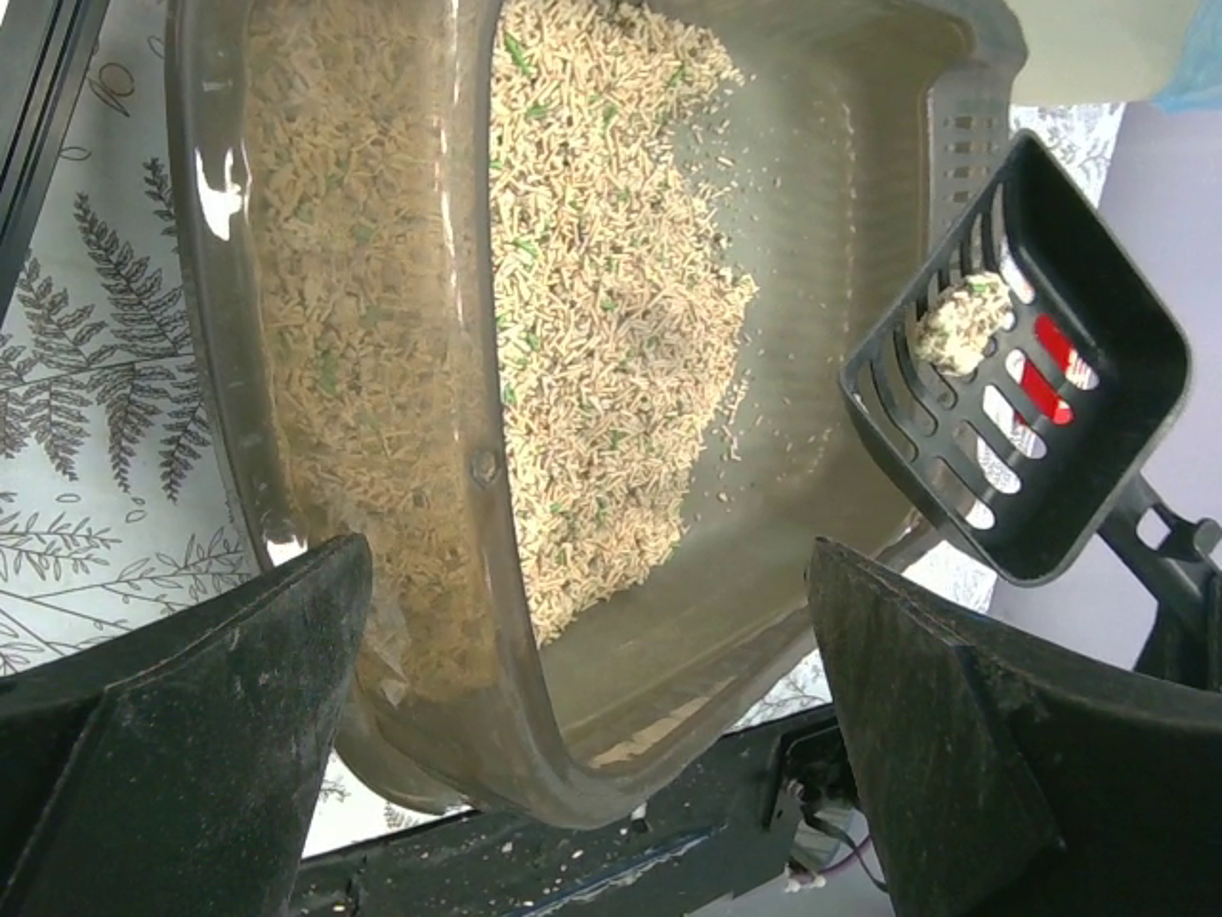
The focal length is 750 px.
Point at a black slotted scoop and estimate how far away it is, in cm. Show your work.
Pixel: (1020, 453)
Opposite edges: (938, 528), (1178, 330)
Size in the image = sqrt((1178 - 938)**2 + (528 - 330)**2) = 311 px
Real size ~ 10.1 cm
Depth = focal length * real size / size in the image = 750 * 10.1 / 311 = 24.4 cm
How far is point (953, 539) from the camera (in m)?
0.240
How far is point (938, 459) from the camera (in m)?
0.234
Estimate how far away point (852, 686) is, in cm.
12.4
